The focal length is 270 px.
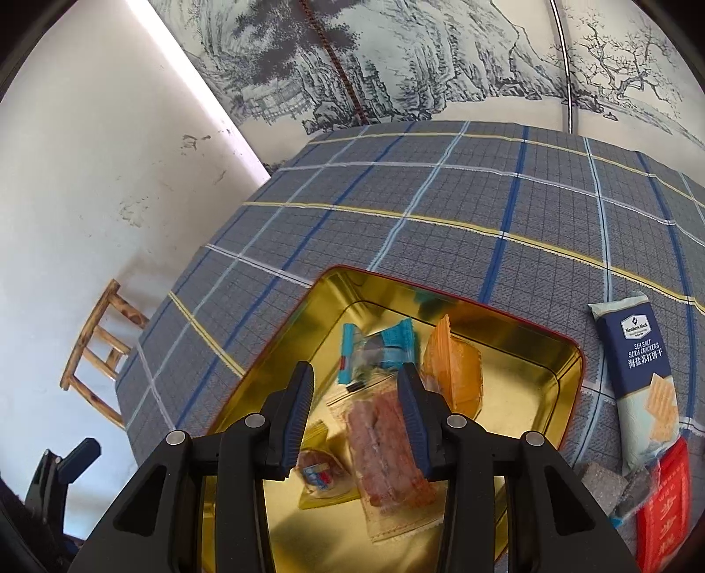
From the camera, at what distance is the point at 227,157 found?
2.799 ft

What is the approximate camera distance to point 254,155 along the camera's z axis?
86.5 cm

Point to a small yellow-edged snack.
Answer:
[320, 478]

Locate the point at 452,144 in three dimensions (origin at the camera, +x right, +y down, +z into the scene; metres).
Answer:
(0.145, -0.227, 0.333)

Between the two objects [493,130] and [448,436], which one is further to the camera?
[493,130]

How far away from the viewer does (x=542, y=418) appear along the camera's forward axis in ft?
0.404

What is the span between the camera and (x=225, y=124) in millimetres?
766

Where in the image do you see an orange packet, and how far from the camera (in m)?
[458, 379], 0.123 m

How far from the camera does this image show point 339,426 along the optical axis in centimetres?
17.2

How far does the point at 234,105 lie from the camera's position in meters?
0.667

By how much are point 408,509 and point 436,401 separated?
7.9 cm

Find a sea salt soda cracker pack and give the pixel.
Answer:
(639, 379)

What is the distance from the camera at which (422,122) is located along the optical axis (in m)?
0.417

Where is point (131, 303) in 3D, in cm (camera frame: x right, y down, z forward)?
(-77.7, 1.8, 71.7)

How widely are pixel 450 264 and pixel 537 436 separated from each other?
0.174 meters

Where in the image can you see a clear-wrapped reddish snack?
(384, 445)

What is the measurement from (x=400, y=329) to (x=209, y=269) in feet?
1.080

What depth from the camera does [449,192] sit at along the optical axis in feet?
0.890

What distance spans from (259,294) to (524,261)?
26.5 cm

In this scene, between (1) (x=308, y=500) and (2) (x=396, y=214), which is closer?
(1) (x=308, y=500)

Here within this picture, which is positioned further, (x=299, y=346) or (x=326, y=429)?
(x=299, y=346)

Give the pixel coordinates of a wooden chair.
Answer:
(102, 348)

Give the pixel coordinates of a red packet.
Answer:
(666, 503)
